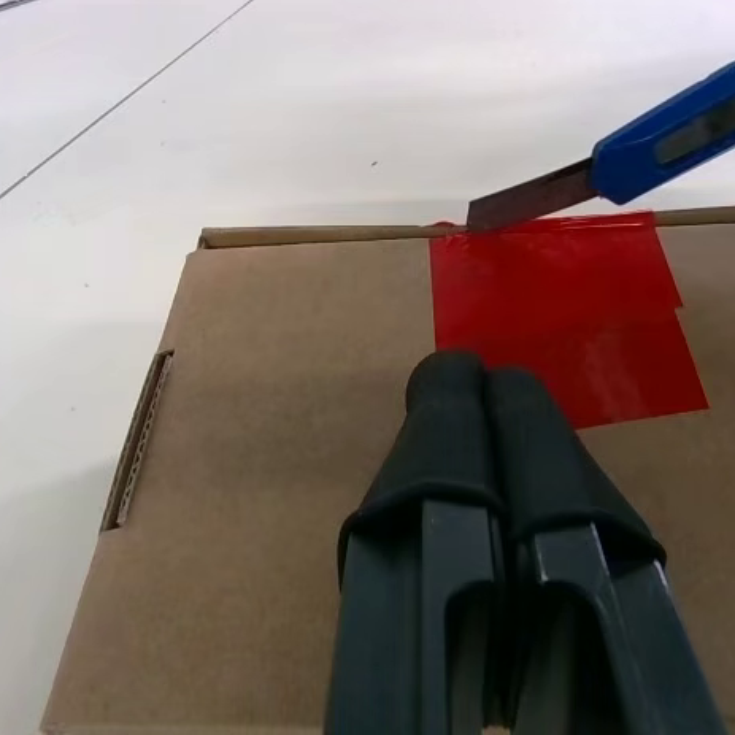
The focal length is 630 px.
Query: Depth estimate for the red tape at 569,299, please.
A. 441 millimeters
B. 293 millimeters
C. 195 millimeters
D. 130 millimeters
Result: D
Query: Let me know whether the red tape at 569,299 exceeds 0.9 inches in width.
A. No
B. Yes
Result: B
